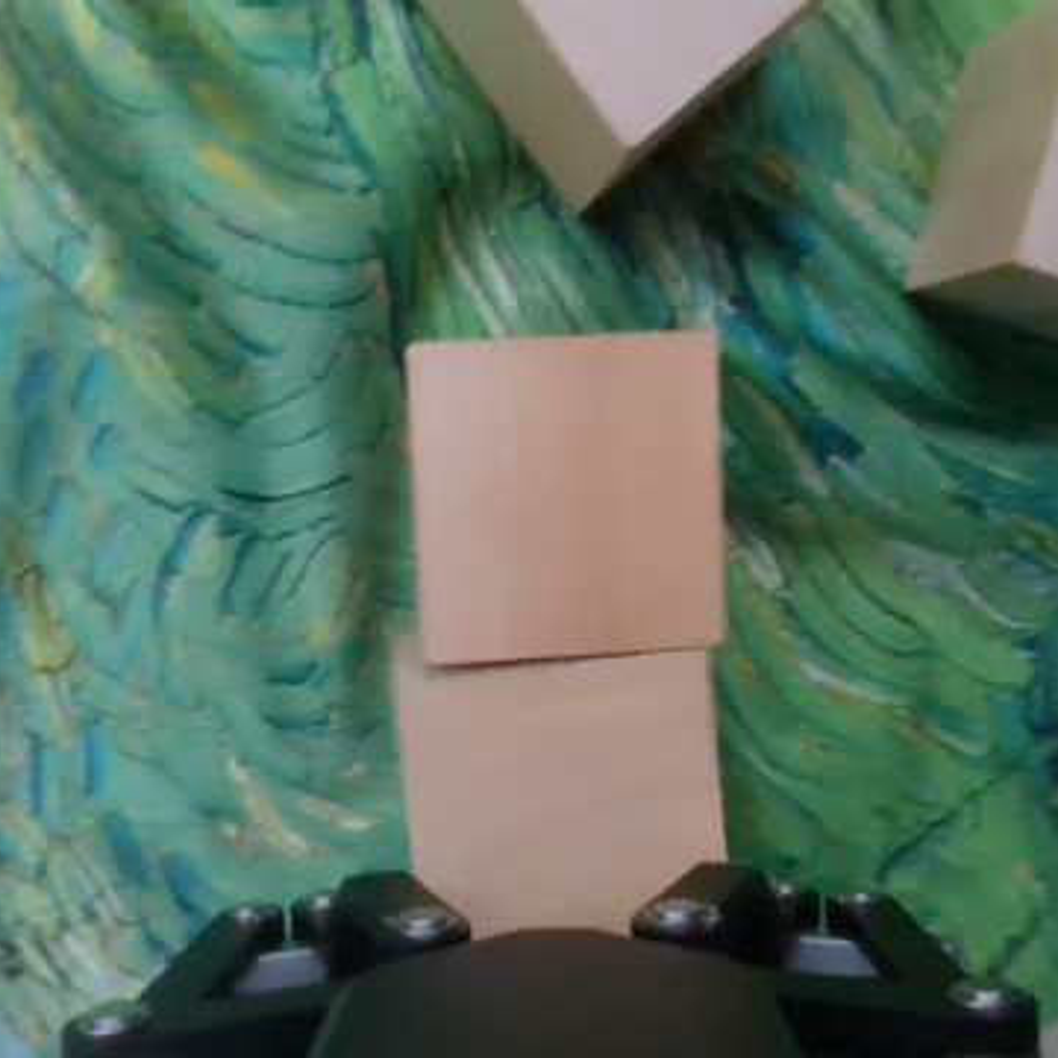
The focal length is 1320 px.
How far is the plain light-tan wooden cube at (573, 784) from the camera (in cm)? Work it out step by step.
True size ~ 6.0 cm
Edge pixels: (405, 788), (720, 781)
Size in the image = sqrt((720 - 405)**2 + (788 - 781)**2) = 315 px
Distance = focal length * true size / size in the image = 1320 * 6.0 / 315 = 25.1 cm
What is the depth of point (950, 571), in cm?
31.3
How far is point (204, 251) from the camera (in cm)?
27.6
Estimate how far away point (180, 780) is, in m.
0.296
